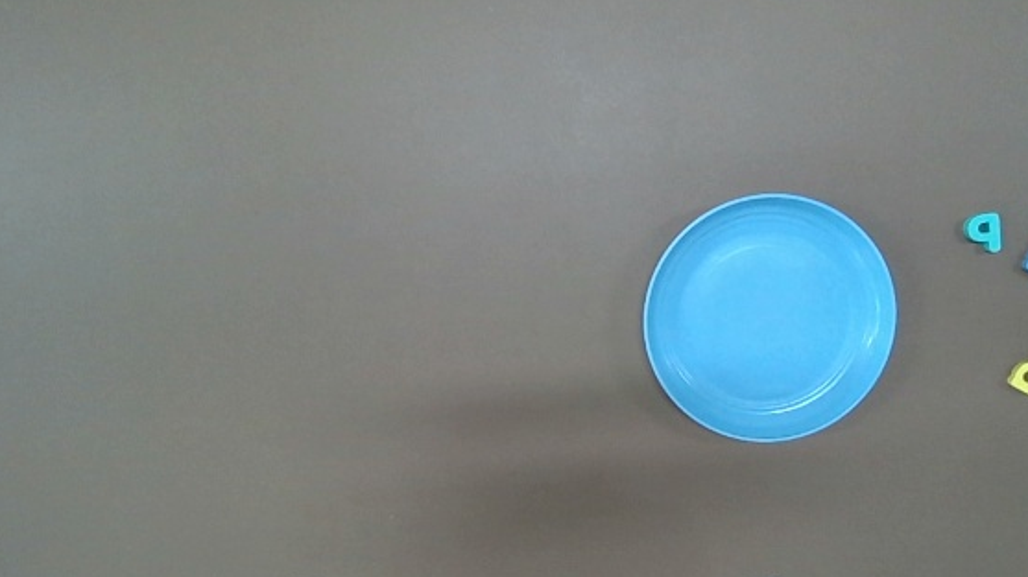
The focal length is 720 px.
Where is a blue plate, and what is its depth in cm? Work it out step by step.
Location: (770, 301)
Opposite edges: (645, 317), (896, 317)
Span in the image = 896 - 645 = 251 px
Physical span ~ 19.6 cm
Depth = focal length * physical span / span in the image = 720 * 19.6 / 251 = 56.2 cm
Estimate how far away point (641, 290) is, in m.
0.580
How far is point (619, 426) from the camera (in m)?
0.597
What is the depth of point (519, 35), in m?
0.553
